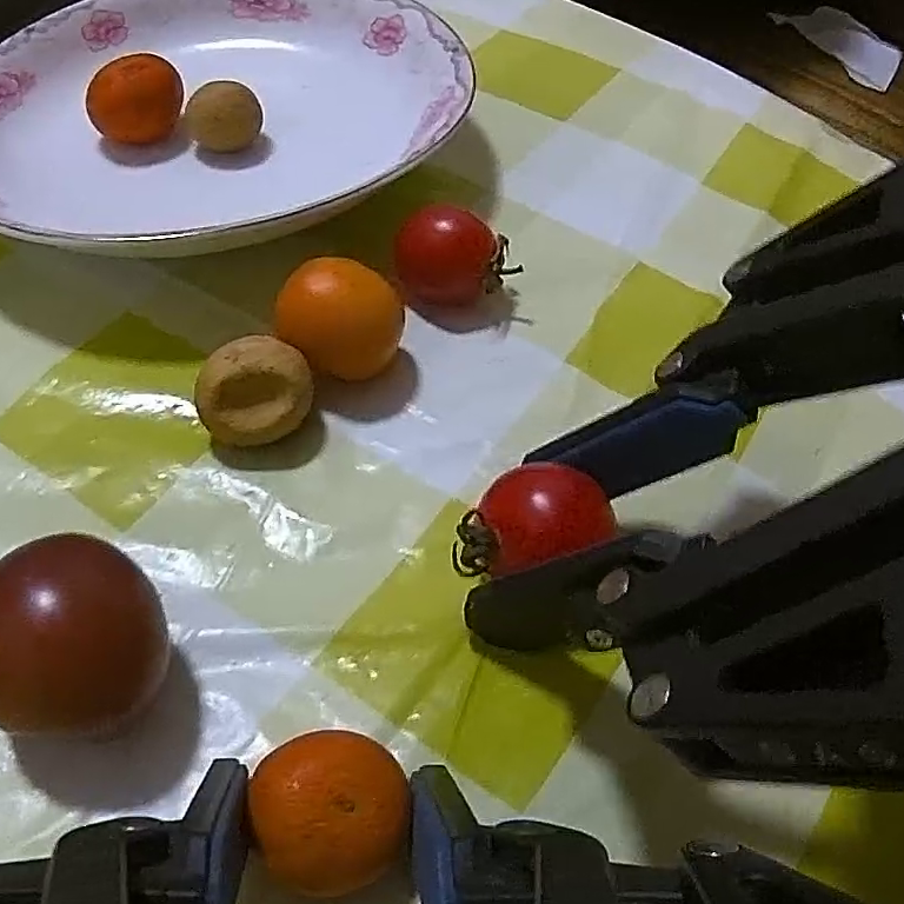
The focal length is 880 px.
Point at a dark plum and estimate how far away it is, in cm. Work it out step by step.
Position in the image: (64, 635)
Edge pixels: (65, 533), (65, 736)
Span in pixels = 736 - 533 = 203 px
Real span ≈ 3.8 cm
Depth = focal length * real span / span in pixels = 880 * 3.8 / 203 = 16.5 cm
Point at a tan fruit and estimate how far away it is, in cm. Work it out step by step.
Position in the image: (254, 390)
Edge pixels: (199, 419), (308, 365)
Span in pixels = sqrt((308 - 199)^2 + (419 - 365)^2) = 122 px
Real span ≈ 2.9 cm
Depth = focal length * real span / span in pixels = 880 * 2.9 / 122 = 20.9 cm
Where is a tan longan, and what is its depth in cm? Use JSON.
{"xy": [223, 113], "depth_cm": 25.4}
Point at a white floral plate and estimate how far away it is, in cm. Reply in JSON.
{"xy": [381, 105], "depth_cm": 27.4}
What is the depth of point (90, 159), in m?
0.270
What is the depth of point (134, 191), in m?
0.260
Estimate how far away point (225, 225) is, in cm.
20.9
